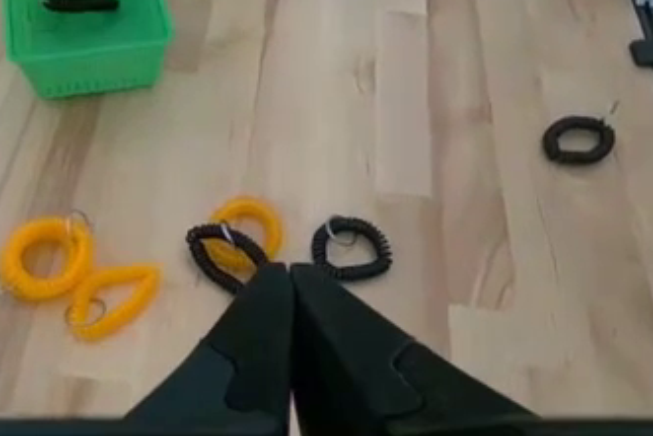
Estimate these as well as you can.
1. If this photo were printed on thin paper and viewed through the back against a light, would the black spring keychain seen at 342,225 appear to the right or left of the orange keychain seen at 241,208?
Left.
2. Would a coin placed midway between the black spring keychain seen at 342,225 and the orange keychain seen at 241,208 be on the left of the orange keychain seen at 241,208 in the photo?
No.
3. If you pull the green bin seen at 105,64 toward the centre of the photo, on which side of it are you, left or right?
Right.
